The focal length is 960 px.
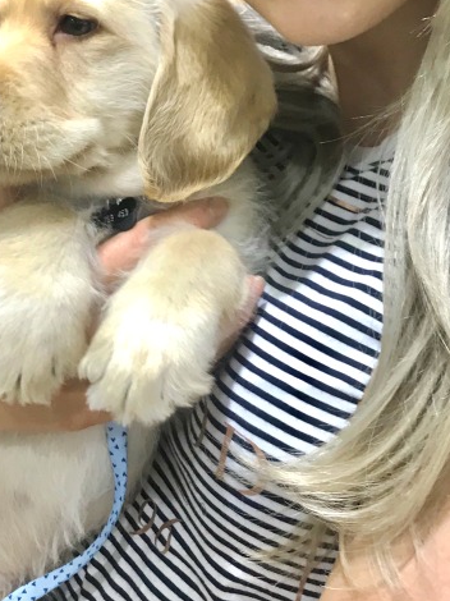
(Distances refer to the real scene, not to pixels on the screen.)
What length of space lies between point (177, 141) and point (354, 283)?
0.25 metres

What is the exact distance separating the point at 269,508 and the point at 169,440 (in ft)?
0.59

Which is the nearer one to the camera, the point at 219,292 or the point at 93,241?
the point at 219,292

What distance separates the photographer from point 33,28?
95cm

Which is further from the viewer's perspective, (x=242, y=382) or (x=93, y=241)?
(x=93, y=241)

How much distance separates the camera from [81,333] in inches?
34.2

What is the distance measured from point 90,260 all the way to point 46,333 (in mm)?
109

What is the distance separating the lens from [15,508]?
0.98 meters

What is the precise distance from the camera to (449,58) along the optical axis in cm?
70

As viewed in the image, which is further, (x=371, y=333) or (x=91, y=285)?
(x=91, y=285)

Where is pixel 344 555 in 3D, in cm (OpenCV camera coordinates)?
(8, 18, 70)

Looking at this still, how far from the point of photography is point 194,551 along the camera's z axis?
0.82 m

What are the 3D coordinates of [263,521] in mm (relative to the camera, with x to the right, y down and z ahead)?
(29, 167, 754)

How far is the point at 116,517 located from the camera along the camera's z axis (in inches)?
34.6

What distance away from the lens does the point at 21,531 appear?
991 millimetres

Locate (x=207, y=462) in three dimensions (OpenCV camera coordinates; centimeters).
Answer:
(-1, 13, 80)

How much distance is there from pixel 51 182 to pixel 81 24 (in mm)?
165

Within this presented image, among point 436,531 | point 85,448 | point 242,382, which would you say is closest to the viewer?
point 436,531

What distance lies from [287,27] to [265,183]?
241mm

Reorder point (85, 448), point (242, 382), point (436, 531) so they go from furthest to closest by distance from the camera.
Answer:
1. point (85, 448)
2. point (242, 382)
3. point (436, 531)

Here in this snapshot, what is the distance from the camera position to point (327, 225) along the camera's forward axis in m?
0.82

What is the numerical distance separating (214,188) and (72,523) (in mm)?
358

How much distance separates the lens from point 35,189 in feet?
3.22
